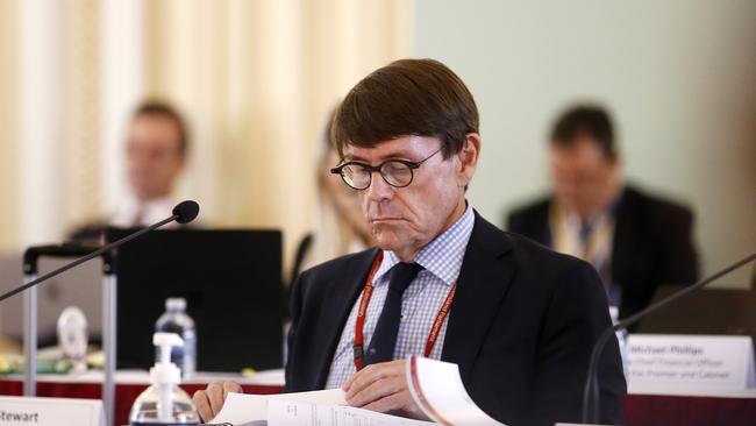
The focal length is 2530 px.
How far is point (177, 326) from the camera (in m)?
7.867
